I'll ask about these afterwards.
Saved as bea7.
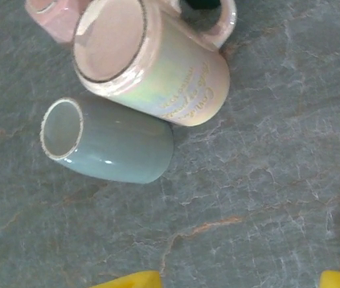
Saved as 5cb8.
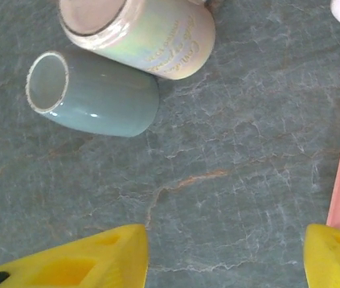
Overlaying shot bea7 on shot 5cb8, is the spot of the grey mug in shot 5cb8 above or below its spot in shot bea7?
Above.
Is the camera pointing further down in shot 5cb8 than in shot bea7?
Yes.
